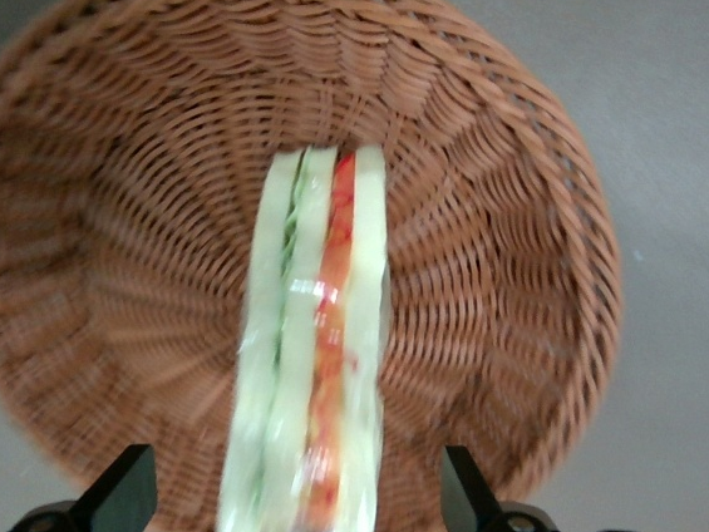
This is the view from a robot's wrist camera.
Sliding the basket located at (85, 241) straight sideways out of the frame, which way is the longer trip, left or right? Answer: right
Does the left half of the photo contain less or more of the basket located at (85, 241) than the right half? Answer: more
